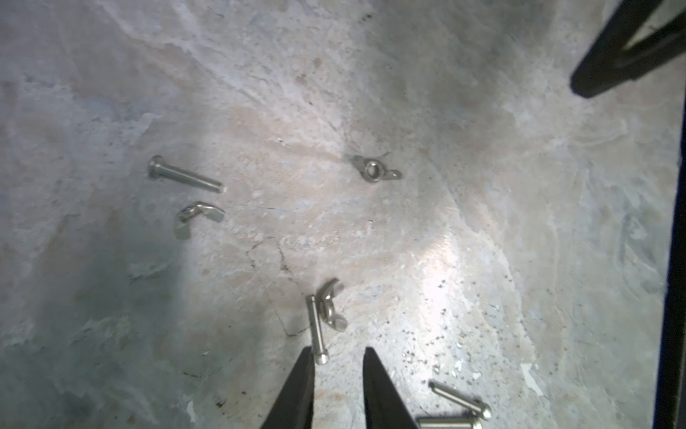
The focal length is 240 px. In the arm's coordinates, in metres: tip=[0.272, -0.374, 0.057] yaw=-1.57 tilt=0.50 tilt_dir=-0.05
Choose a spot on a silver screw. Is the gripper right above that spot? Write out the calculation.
Silver screw: at (158, 167)
Spot straight below the gripper: (338, 308)
Error right in the picture ≈ -0.102 m
Error up in the picture ≈ 0.078 m
Picture right, in the arm's axes = (cos(yaw), sin(yaw)) = (cos(-1.57), sin(-1.57)) = (0.001, -1.000)
Picture up, in the arm's axes = (-sin(yaw), cos(yaw)) = (1.000, 0.001)
Move = error right · picture right + error up · picture up = -0.102 · (0.001, -1.000) + 0.078 · (1.000, 0.001) = (0.078, 0.102) m
Target = tip + move = (0.272, -0.374) + (0.078, 0.102) = (0.350, -0.272) m
Distance to move = √(0.078² + 0.102²) = 0.128 m
Lined up (within 0.02 m)? 0.128 ≥ 0.02, so no
